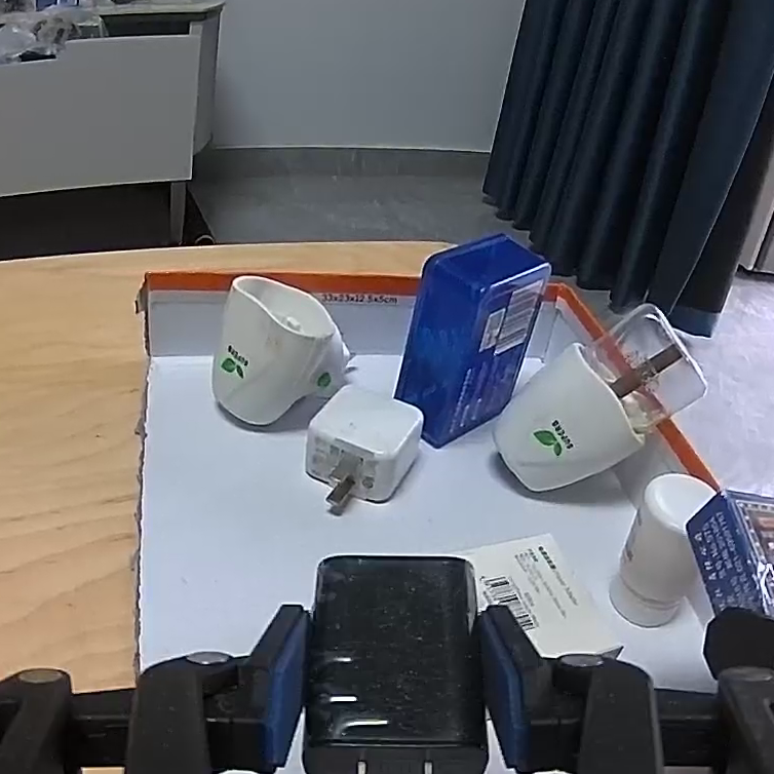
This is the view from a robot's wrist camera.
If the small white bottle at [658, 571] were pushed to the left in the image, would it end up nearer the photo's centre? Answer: yes
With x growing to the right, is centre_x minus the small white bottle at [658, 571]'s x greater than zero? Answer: no
